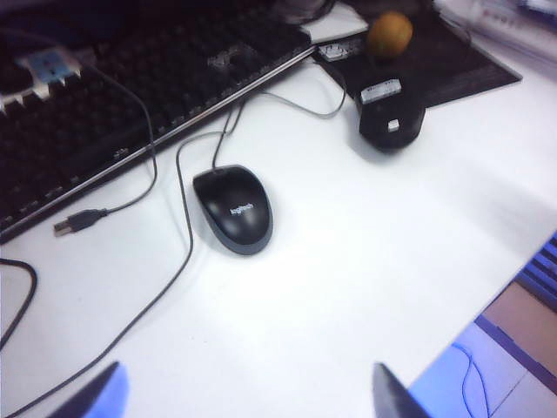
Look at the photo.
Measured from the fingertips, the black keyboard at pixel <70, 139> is 36.4 cm away.
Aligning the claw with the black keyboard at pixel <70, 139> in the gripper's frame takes 20.0 cm left and 4.7 cm down.
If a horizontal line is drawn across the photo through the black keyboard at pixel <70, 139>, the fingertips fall below it.
